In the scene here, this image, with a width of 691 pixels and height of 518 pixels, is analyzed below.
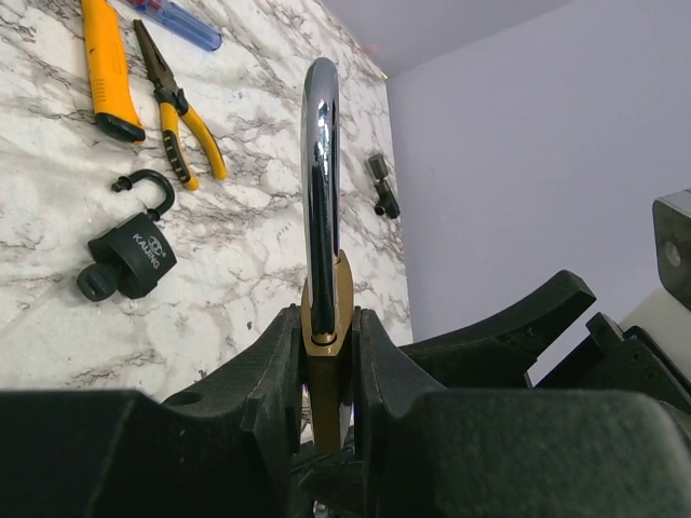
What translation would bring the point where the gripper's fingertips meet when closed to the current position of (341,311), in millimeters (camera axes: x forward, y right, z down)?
(-18, 4, -4)

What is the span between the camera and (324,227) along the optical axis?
0.100 m

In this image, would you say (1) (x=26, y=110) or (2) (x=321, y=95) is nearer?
(2) (x=321, y=95)

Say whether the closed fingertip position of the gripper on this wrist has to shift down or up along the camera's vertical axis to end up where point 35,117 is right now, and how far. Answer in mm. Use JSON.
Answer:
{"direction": "up", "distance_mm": 127}

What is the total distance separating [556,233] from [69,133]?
0.730 m

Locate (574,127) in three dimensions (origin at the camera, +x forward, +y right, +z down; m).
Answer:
(0.762, 0.410, -0.248)

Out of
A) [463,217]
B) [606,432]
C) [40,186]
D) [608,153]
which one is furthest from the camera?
[463,217]

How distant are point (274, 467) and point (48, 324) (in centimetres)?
27.8

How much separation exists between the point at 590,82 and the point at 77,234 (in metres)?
0.838

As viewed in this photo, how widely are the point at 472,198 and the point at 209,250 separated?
1.896 ft

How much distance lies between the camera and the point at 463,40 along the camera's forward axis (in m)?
0.874

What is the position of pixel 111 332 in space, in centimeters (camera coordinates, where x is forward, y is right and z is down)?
(32.9, -18.6, 5.4)

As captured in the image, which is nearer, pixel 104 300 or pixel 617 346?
pixel 617 346

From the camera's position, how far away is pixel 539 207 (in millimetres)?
775

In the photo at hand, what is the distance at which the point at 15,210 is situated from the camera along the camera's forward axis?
0.939 ft

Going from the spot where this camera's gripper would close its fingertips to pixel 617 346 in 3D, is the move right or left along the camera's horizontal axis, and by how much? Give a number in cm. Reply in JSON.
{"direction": "right", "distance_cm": 11.4}

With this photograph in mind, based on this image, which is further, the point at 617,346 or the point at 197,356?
the point at 197,356

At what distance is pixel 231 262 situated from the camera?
0.451 meters

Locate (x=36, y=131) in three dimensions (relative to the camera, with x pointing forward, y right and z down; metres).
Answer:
(0.305, -0.228, -0.097)

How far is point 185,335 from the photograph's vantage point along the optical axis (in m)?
0.387

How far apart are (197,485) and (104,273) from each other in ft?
1.000

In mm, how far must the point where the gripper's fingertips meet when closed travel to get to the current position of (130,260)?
235

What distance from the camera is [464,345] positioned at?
19.0 centimetres

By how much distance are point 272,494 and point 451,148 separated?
34.28 inches

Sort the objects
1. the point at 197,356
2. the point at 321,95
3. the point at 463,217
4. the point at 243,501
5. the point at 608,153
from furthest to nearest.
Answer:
the point at 463,217 > the point at 608,153 > the point at 197,356 > the point at 321,95 > the point at 243,501

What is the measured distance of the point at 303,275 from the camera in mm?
561

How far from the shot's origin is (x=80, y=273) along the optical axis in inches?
11.80
